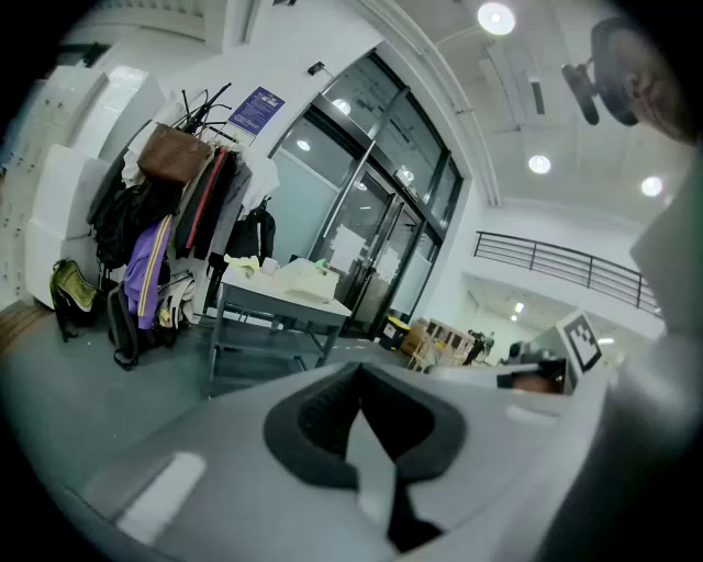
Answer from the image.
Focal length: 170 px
Tell me how far into the scene point 216,246 sits, measured from the camera.
Answer:
0.9 m
How far apart are the grey metal table at pixel 280,304 and point 334,261 in real space, point to point?
Answer:
1.5 m
Estimate the real-world distance between point 327,243 and point 460,203.
Answer:
3.6 m
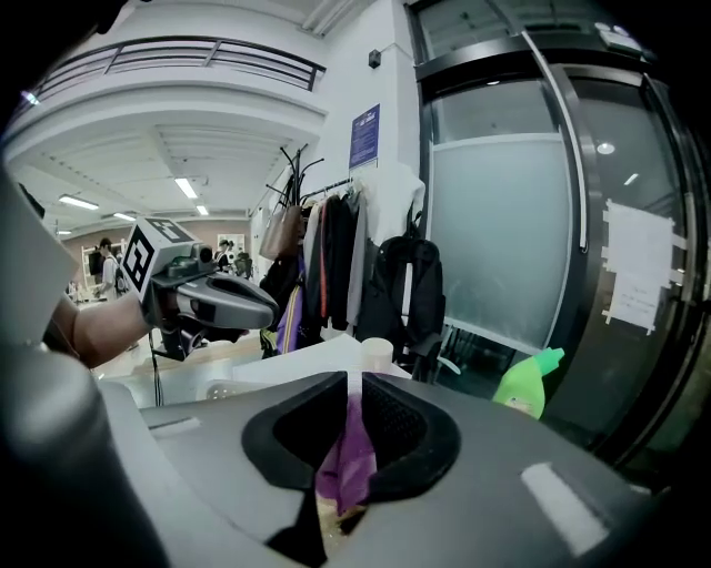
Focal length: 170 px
Tell me how far into the scene point 361,358 sits, measured from the camera.
Answer:
0.4 m
How far apart are point 303,170 and point 334,163 in real space, point to point?
Answer:
0.5 m
Estimate the real-world distance between point 361,358 and point 343,189.
Answer:
1.0 m
